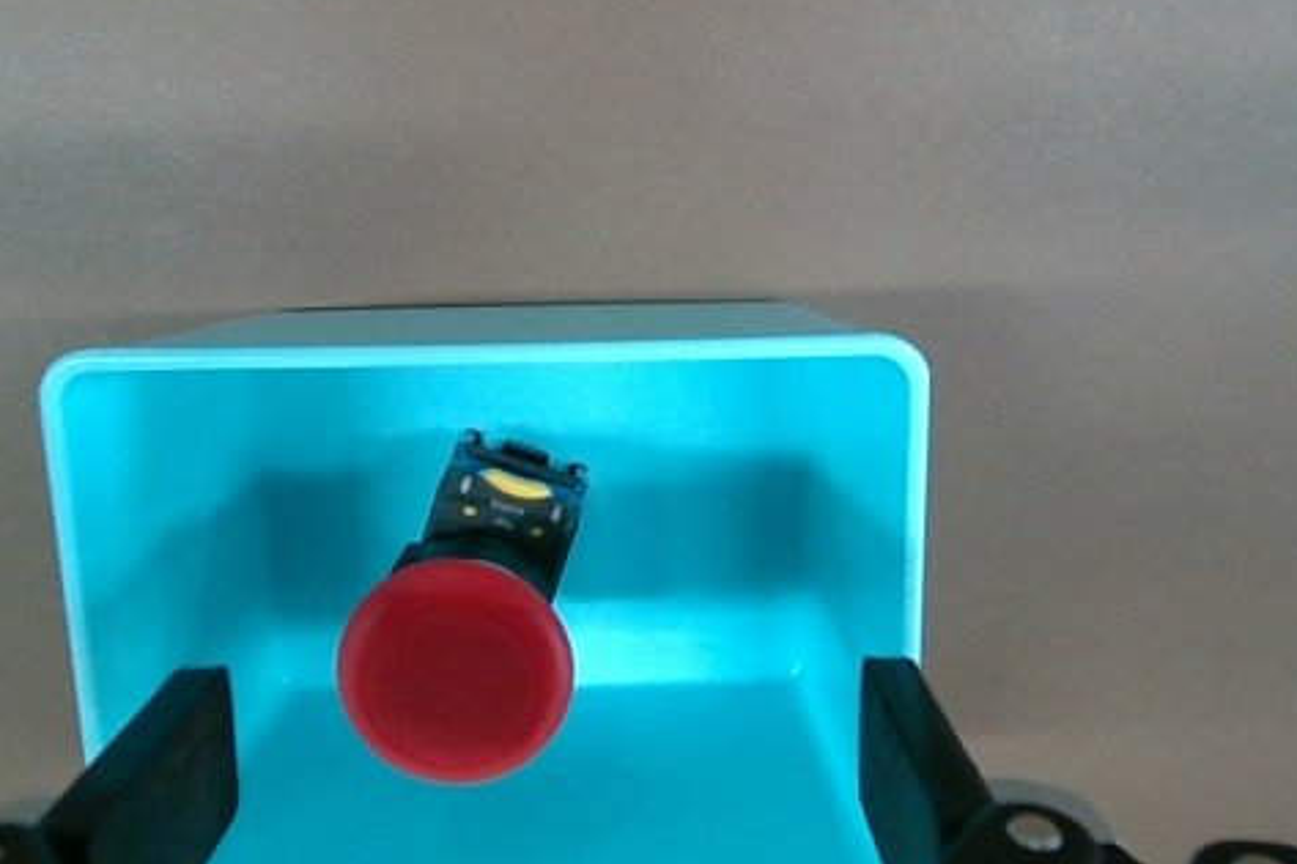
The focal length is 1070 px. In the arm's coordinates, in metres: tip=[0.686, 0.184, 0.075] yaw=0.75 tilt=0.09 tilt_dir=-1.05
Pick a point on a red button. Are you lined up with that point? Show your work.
Red button: at (453, 670)
Where the gripper would land: (556, 669)
Offset right in the picture ≈ -0.016 m
Offset up in the picture ≈ 0.000 m
Picture right, in the arm's axes = (cos(yaw), sin(yaw)) = (cos(0.75), sin(0.75)) = (0.732, 0.682)
Picture up, in the arm's axes = (-sin(yaw), cos(yaw)) = (-0.682, 0.732)
Move = offset right × picture right + offset up × picture up = -0.016 × (0.732, 0.682) + 0.000 × (-0.682, 0.732) = (-0.012, -0.011) m
New position = tip + move = (0.686, 0.184) + (-0.012, -0.011) = (0.674, 0.173) m
Length of the move = √((-0.012)² + (-0.011)²) = 0.016 m
Lined up (within 0.02 m)? 0.016 < 0.02, so yes
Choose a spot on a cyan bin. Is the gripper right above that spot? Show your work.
Cyan bin: at (486, 352)
Where the gripper would land: (556, 669)
Offset right in the picture ≈ -0.011 m
Offset up in the picture ≈ 0.050 m
Picture right, in the arm's axes = (cos(yaw), sin(yaw)) = (cos(0.75), sin(0.75)) = (0.732, 0.682)
Picture up, in the arm's axes = (-sin(yaw), cos(yaw)) = (-0.682, 0.732)
Move = offset right × picture right + offset up × picture up = -0.011 × (0.732, 0.682) + 0.050 × (-0.682, 0.732) = (-0.042, 0.029) m
New position = tip + move = (0.686, 0.184) + (-0.042, 0.029) = (0.644, 0.213) m
Length of the move = √((-0.042)² + 0.029²) = 0.051 m
Lined up (within 0.02 m)? 0.051 ≥ 0.02, so no
